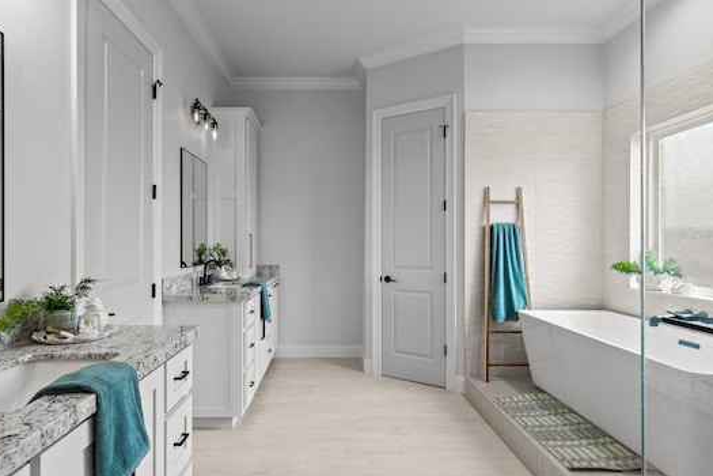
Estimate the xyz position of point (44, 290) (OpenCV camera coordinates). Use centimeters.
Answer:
(-117, 20, 167)

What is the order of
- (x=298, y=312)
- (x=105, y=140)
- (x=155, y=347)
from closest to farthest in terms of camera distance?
(x=155, y=347), (x=105, y=140), (x=298, y=312)

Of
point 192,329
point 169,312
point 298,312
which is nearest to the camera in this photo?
point 192,329

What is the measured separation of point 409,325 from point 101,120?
2.96 m

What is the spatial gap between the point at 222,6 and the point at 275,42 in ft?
2.31

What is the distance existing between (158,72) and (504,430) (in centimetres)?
302

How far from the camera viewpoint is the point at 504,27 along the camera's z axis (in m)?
3.82

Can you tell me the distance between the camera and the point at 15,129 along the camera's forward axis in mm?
1550

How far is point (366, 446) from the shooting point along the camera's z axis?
274 cm

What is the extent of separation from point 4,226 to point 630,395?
9.36ft

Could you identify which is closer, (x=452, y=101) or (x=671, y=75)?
(x=671, y=75)

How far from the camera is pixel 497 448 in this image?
2.77 metres

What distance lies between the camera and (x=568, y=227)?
389 centimetres

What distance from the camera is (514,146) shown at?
3871mm

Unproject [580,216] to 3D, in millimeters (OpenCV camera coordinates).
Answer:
(1807, -168, 3891)

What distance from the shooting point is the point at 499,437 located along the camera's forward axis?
9.60 ft

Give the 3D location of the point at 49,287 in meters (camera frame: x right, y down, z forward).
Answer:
(-1.12, 0.18, 1.64)

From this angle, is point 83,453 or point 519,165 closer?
point 83,453

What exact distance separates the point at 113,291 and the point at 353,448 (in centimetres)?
160

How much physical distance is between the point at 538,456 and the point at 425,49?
3184 mm

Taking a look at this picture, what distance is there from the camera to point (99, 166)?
6.77 ft

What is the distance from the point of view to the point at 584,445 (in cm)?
251

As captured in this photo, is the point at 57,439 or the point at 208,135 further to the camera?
the point at 208,135
